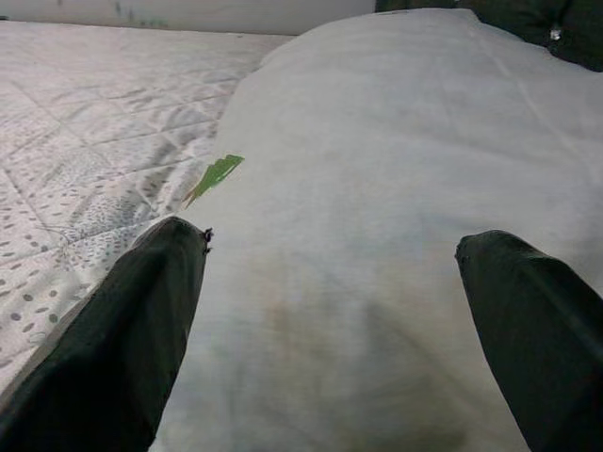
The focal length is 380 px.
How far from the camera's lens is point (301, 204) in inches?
6.92

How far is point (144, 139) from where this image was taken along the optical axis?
0.55 meters

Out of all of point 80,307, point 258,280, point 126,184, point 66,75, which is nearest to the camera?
point 80,307

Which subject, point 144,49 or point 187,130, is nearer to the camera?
point 187,130

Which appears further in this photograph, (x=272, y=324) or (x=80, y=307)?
(x=272, y=324)

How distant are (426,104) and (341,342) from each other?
0.13 metres

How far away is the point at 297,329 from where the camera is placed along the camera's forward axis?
15.1 centimetres

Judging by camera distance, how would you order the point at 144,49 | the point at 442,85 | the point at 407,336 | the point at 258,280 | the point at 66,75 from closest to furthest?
1. the point at 407,336
2. the point at 258,280
3. the point at 442,85
4. the point at 66,75
5. the point at 144,49

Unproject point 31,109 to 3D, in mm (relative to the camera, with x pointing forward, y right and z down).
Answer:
(625, -443, -188)

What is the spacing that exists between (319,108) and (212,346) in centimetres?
14.9

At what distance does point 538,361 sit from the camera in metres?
0.07

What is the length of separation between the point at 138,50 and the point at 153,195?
818 millimetres

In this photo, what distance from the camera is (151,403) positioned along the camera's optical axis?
0.07 m

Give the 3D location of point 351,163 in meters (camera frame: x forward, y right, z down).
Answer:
(0.183, 0.023, -0.029)

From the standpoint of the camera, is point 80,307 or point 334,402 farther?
point 334,402

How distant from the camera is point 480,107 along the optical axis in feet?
0.63

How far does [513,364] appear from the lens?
0.255 ft

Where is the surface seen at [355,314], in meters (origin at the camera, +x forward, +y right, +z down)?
(0.147, 0.020, 0.034)

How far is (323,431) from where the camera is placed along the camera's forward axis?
0.497ft

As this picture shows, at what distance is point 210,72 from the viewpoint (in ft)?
2.90

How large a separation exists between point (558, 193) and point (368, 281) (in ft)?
0.26

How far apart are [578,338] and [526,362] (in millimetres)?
15
